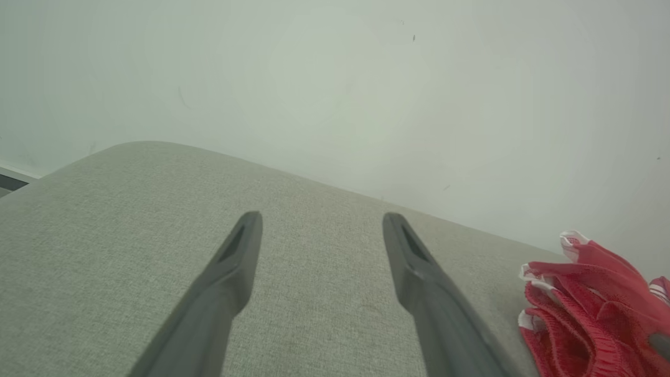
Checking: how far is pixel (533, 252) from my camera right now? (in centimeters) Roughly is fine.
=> Roughly 48 cm.
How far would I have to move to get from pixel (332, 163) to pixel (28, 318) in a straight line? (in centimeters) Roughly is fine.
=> Looks like 55 cm.
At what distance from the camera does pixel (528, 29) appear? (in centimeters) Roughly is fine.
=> Roughly 57 cm from the viewpoint.
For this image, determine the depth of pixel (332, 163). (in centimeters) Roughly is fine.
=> Around 66 cm.
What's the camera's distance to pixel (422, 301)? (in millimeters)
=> It's about 79 mm away.
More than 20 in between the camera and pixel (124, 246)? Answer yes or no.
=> No.
